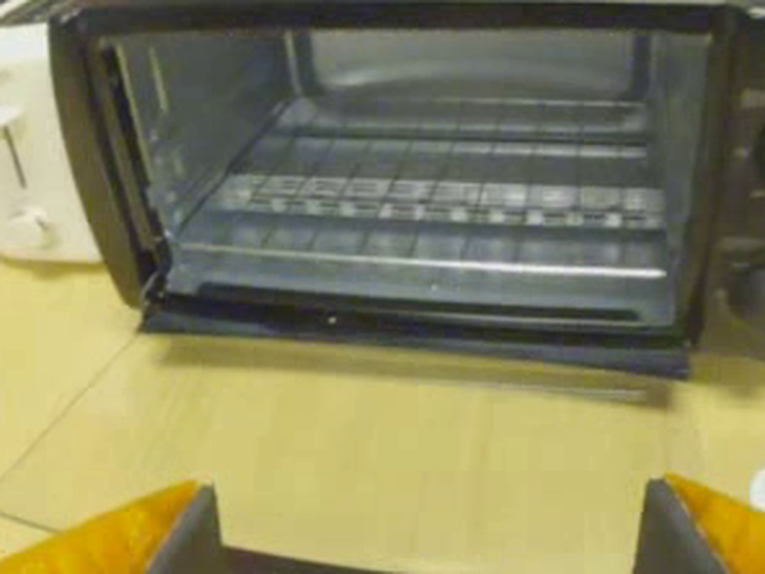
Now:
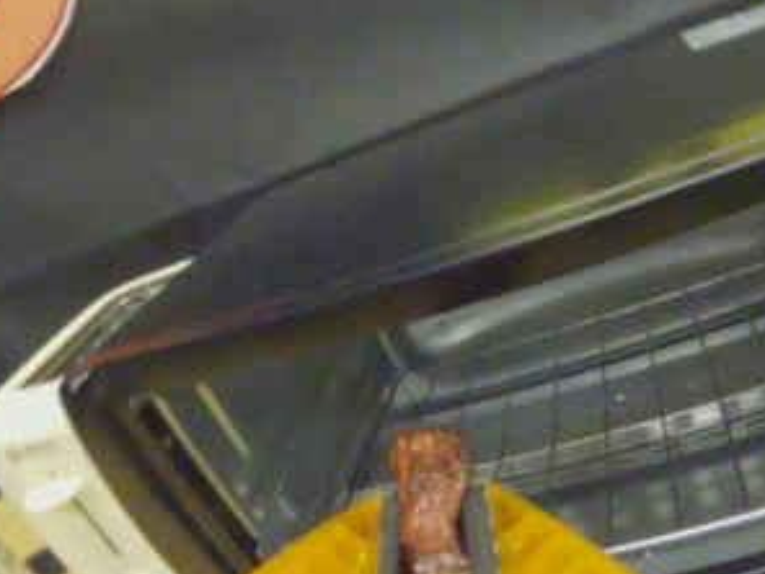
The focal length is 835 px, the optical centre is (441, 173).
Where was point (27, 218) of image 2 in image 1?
out of view
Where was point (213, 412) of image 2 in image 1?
[153, 70]
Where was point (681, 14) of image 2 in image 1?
out of view
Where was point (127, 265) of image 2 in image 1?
out of view
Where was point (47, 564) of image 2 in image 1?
out of view
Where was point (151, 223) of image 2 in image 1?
out of view
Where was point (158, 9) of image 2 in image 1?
out of view
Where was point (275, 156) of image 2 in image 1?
out of view
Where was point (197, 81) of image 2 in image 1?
out of view
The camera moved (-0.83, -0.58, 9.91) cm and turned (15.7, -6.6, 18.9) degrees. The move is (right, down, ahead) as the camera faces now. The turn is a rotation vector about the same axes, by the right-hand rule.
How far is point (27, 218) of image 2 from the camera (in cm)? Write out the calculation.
Same point in image 1: out of view, so can't triangulate
Depth: about 59.4 cm
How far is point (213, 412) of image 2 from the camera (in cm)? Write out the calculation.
Same point in image 1: (153, 70)
Lens distortion: too large to triangulate
Depth: about 26.8 cm
